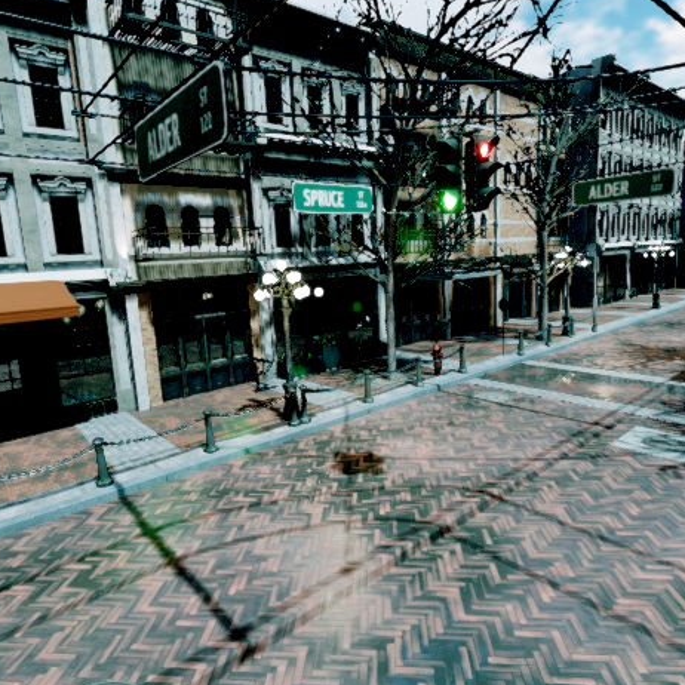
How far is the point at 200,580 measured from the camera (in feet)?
19.1

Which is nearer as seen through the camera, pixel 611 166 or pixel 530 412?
pixel 530 412

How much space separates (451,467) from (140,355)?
27.5 ft

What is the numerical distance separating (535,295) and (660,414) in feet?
53.3

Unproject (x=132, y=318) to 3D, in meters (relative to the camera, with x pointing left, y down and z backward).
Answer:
(5.42, -0.64, -12.10)

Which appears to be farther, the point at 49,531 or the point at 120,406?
the point at 120,406

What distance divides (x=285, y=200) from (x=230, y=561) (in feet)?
37.8

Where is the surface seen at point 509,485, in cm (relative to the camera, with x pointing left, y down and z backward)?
(-270, 232, -781)

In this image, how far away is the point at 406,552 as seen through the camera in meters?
6.19

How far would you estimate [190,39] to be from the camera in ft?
42.1

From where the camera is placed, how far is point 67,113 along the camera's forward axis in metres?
11.3

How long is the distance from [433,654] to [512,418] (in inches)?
278

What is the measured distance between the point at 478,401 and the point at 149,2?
13348 millimetres

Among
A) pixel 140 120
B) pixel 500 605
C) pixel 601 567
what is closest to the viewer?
pixel 140 120

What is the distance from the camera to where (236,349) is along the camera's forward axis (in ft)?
47.9

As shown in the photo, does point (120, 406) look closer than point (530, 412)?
No

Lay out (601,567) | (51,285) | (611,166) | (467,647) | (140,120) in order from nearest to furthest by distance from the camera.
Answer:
(140,120) < (467,647) < (601,567) < (51,285) < (611,166)

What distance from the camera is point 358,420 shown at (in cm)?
1129

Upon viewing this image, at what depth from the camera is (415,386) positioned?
44.0ft

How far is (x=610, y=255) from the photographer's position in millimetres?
29505

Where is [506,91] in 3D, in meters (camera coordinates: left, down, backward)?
(-7.69, -11.85, -22.34)

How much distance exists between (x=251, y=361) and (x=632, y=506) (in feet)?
35.0

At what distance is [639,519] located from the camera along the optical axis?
6.69 metres
